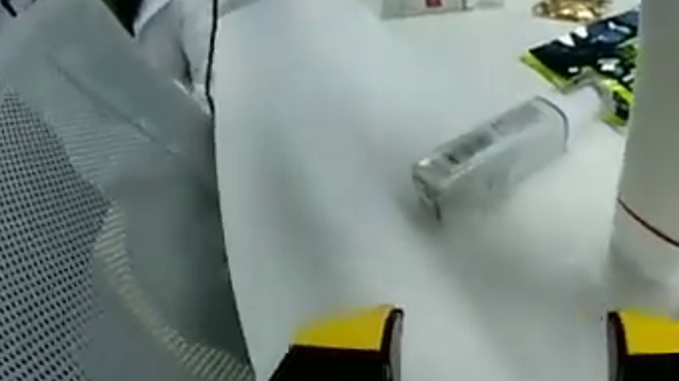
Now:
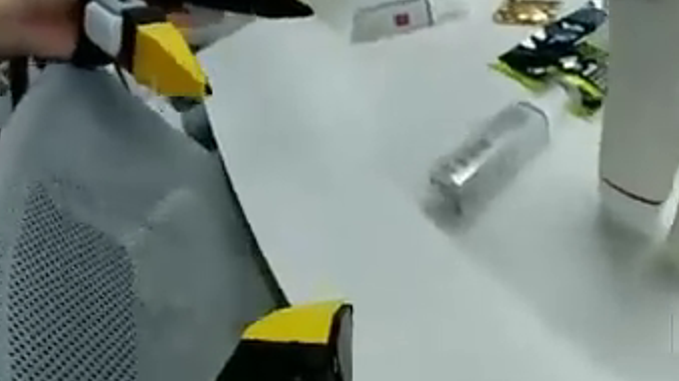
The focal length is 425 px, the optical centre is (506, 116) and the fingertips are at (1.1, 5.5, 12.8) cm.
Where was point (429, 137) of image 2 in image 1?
[429, 128]
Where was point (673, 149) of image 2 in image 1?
out of view
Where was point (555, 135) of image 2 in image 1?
[575, 144]
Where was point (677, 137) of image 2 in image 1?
out of view
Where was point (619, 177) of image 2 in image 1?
[640, 202]
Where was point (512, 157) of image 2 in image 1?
[514, 161]
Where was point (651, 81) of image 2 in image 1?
out of view
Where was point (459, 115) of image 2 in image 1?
[471, 109]
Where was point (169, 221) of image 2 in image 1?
[137, 179]
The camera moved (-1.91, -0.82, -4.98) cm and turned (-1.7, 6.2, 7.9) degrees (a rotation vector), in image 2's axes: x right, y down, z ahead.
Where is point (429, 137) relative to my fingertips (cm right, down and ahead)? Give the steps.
Match in image 1: (429, 128)
Lens distortion: small
Corrected for the turn = (429, 128) rotated by (1.7, -6.2, -7.9) degrees = (382, 130)
Shift in x = 382 - 429 = -47 px
Pixels from centre = 382 - 506 = -124 px
Depth = (focal length · move right - pixels from centre · move ahead) / shift = (425 · (-1.91) - (-124) · (-4.98)) / (-47) = (-811.75 - 617.52) / (-47) = -1429.27 / (-47) = 30.4 cm
Right of the camera = (x - centre x) · depth / focal length = (429 - 506) · 30.4 / 425 = -5.5 cm
Down from the camera = (y - centre y) · depth / focal length = (137 - 116) · 30.4 / 425 = 1.5 cm
Offset = (right, down, depth) - fingertips = (-5.5, 1.5, 30.4) - (1.1, 5.5, 12.8) = (-6.6, -4.0, 17.6) cm
Would closing now pinch that exact spot? no
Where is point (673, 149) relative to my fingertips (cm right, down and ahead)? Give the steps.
Match in image 1: out of view, so can't triangulate
Depth ≈ 18.4 cm
Right of the camera ≈ 7.7 cm
Down from the camera ≈ 1.5 cm
Offset = (right, down, depth) - fingertips = (7.7, 1.5, 18.4) - (1.1, 5.5, 12.8) = (6.6, -4.0, 5.6) cm
Would closing now pinch that exact spot? no
